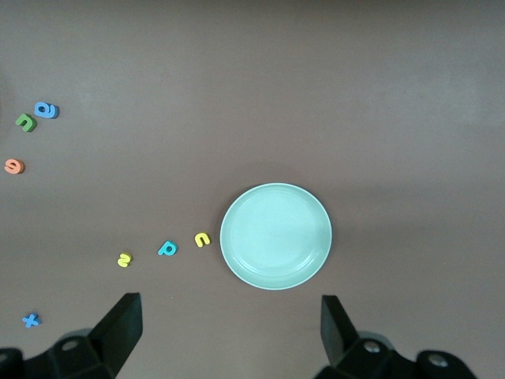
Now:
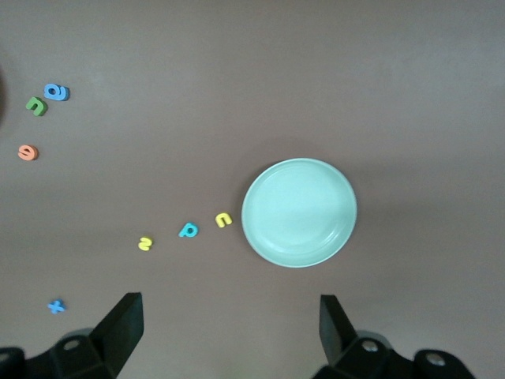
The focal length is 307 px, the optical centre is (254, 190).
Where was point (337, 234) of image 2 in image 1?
[314, 258]
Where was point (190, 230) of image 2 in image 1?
[169, 249]
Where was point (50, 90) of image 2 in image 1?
[40, 108]
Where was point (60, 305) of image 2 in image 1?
[35, 319]
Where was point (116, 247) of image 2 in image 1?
[95, 262]
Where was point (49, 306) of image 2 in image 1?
[23, 320]
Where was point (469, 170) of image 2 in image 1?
[442, 200]
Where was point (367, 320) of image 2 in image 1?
hidden
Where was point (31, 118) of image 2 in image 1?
[20, 133]
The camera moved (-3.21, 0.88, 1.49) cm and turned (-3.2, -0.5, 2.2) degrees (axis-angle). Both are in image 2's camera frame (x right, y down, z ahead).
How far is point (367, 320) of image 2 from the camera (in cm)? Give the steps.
Match in image 1: hidden, so can't triangulate
Depth ≈ 61.0 cm
